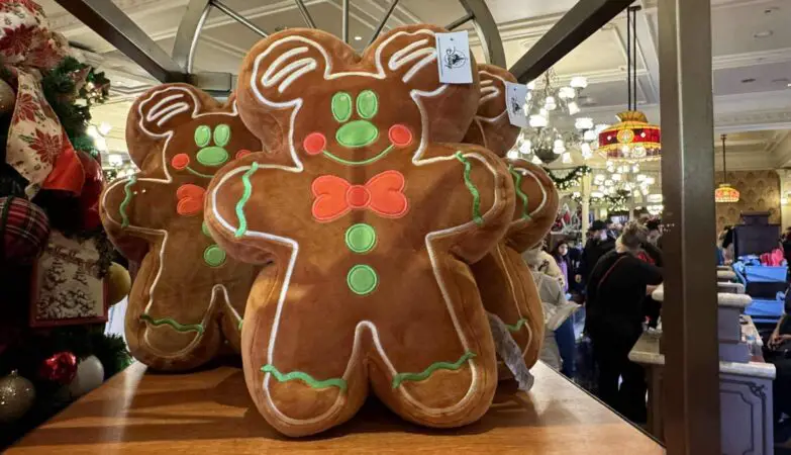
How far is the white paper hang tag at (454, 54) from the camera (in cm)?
60.1
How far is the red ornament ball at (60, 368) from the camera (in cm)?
76.9
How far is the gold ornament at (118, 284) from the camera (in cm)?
101.3
